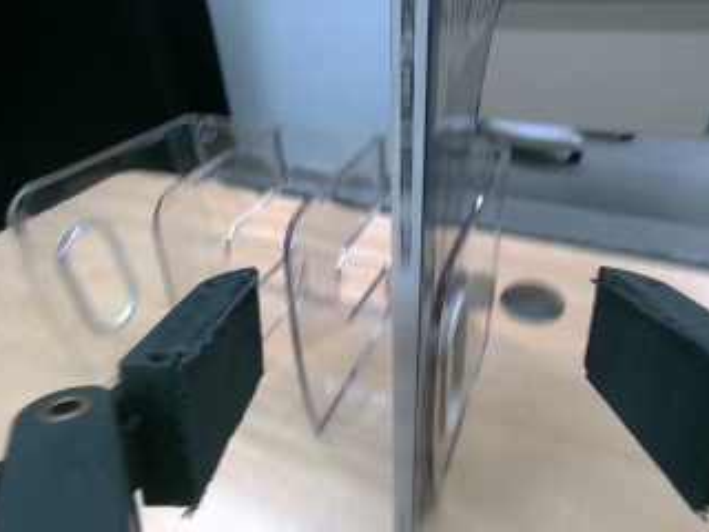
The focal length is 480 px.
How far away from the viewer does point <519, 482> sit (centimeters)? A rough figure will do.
26 cm, roughly.
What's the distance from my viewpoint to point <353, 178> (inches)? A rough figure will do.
Roughly 11 in.
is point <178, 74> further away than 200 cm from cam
no
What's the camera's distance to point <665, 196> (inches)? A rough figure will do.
Somewhere near 62 in.
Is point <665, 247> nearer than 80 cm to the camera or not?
no
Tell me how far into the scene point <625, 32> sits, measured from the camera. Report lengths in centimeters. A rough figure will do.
It's 113 cm away.
